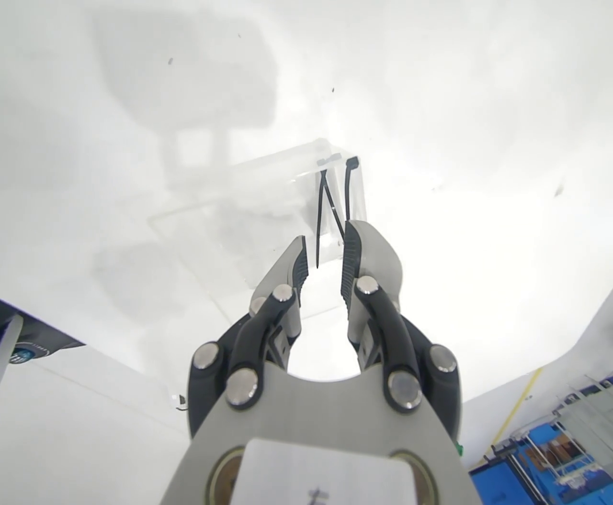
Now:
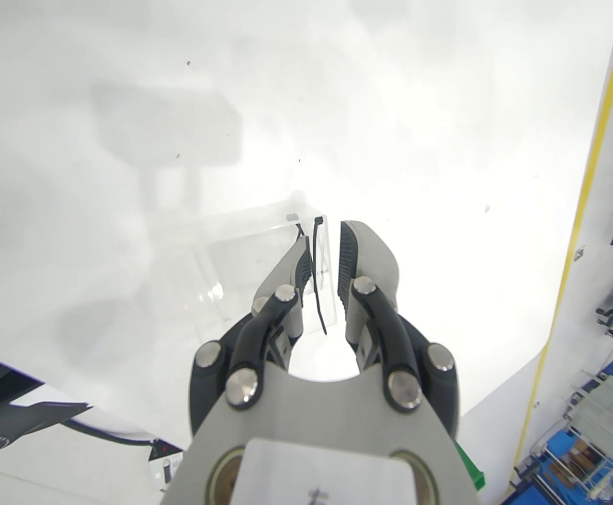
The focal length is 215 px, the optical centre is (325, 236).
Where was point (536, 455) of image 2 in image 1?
[515, 439]
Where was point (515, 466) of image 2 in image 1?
[492, 445]
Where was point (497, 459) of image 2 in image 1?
[476, 437]
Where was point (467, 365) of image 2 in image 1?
[482, 359]
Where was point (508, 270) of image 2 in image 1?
[563, 269]
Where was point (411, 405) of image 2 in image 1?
on the gripper
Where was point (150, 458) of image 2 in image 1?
hidden
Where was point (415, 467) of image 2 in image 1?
on the gripper
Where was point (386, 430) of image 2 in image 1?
on the gripper
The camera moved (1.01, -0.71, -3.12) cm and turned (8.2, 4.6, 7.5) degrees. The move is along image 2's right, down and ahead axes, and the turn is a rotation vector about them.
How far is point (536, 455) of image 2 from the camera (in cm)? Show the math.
In image 1: (515, 439)
Lens distortion: small
Without the rotation = (515, 439) rotated by (-8.2, -4.6, -7.5) degrees = (539, 457)
Shift in x = 539 - 536 = 3 px, too small to triangulate
Estimated depth: about 346.6 cm
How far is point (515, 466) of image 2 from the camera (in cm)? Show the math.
In image 1: (492, 445)
Lens distortion: small
Without the rotation = (492, 445) rotated by (-8.2, -4.6, -7.5) degrees = (518, 470)
Shift in y = 470 - 466 = 4 px, too small to triangulate
Estimated depth: about 348.5 cm
